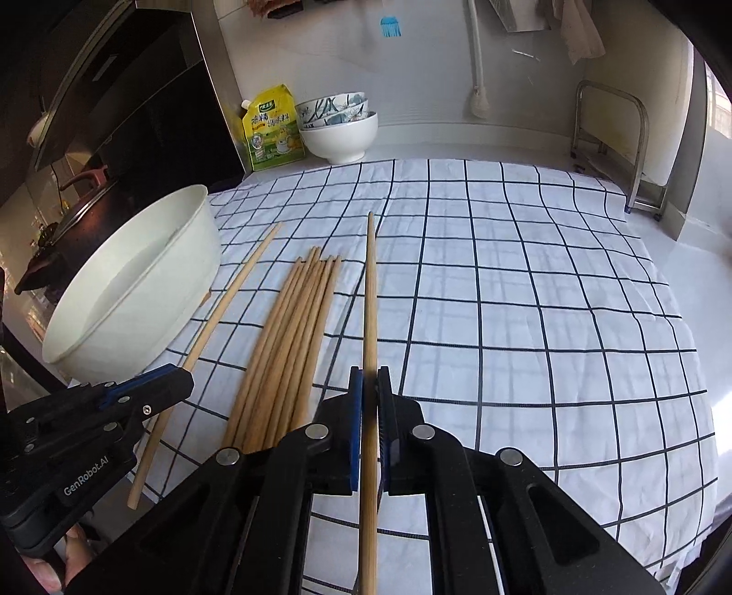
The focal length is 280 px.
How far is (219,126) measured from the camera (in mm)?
412

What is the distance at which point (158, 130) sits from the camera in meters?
0.409

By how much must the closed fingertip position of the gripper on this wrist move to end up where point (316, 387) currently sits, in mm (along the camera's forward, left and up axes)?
(42, 33, -11)

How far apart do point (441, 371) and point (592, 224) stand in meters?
0.258

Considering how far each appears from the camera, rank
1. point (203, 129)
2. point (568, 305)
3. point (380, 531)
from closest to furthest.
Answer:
point (380, 531)
point (568, 305)
point (203, 129)

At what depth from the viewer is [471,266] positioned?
0.218 metres

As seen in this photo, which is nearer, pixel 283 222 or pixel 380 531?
pixel 380 531

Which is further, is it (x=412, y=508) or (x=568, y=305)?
(x=568, y=305)

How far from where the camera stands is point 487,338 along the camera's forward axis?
0.172 metres

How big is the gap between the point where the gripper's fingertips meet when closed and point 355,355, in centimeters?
5.4

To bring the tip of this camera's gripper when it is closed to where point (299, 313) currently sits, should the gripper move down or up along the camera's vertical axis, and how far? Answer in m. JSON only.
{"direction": "up", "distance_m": 0.036}

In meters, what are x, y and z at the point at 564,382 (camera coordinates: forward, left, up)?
(0.139, -0.122, -0.043)

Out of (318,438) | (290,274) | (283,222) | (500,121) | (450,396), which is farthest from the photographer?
(500,121)

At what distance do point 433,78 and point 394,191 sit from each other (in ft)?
0.920

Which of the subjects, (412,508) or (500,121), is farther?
(500,121)

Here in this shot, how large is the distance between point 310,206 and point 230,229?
117 mm

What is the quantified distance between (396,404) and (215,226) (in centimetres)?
27.5

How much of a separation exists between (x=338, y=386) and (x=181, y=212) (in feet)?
1.138

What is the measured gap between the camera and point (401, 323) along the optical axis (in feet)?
0.633

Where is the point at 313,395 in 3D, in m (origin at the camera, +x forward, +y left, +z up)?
(0.168, 0.034, -0.052)

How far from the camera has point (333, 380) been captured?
0.569ft

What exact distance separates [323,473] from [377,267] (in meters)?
0.190

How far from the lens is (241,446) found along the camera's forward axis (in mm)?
144

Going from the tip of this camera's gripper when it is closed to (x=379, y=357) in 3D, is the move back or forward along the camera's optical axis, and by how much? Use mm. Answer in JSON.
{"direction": "forward", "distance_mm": 49}

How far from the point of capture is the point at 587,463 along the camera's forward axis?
103 mm

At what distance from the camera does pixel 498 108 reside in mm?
365

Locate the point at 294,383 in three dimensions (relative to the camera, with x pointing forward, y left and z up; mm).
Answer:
(168, 45, -44)
